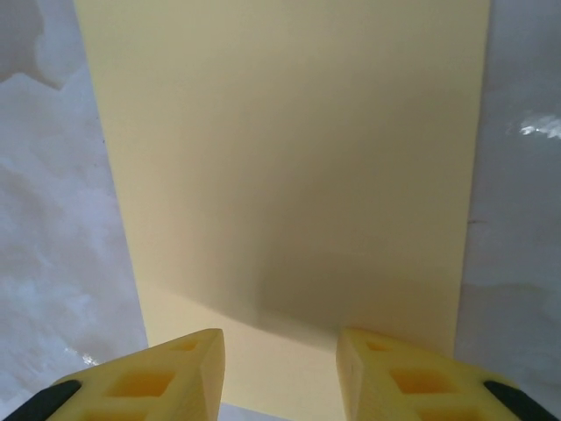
The photo places point 371,374 at a depth of 6.5 centimeters.
Comparing point 404,28 and point 6,83, the smaller distance from the camera belongs to point 404,28.
Straight-line distance, point 404,28 to point 10,350: 20.3 centimeters.
The straight-line distance between point 201,15 and point 6,83 is 7.3 centimeters.
A string stretched from point 371,374 to point 367,287 would measure 2.3 centimeters.
The z-distance from the camera to point 201,15 is 7.7 centimeters.
